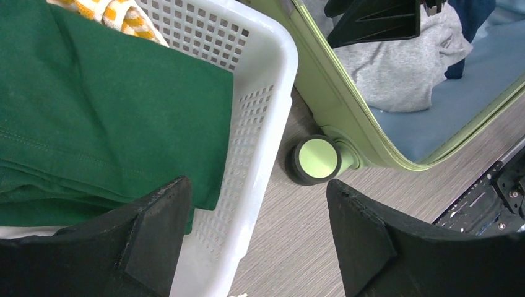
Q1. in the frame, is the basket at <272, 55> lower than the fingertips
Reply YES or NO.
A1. NO.

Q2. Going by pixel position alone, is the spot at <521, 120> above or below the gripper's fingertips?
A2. Above.

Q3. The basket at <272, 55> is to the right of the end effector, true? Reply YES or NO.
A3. YES.

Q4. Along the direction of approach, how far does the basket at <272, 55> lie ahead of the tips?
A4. ~0.144 m.

